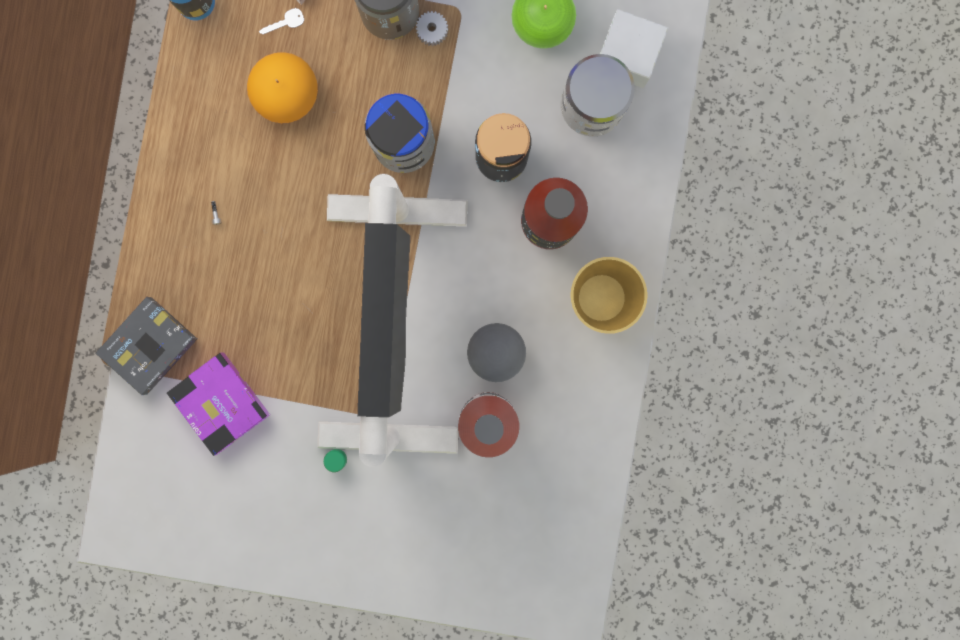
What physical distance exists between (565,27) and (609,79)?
98mm

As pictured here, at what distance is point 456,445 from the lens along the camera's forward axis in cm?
158.9

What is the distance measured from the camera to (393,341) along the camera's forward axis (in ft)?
4.475

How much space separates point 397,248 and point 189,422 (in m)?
0.371

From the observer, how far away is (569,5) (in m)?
1.554

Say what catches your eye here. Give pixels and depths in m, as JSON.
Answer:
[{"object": "gear", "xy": [429, 22], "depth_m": 1.591}, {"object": "jar", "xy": [502, 147], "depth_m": 1.469}]

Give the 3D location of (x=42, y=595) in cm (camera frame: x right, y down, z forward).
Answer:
(-78.6, 49.5, 250.8)

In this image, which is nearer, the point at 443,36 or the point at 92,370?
the point at 443,36

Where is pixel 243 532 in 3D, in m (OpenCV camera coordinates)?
(-0.271, 0.243, 1.599)

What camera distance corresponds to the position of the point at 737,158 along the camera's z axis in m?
2.522

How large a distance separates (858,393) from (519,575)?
112.7 cm

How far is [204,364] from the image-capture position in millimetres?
1576

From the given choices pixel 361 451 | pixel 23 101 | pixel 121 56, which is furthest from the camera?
pixel 121 56

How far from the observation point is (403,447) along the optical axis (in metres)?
1.589

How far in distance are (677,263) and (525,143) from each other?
43.19 inches

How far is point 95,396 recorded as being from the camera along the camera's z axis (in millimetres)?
2514

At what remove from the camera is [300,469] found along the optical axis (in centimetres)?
160.1
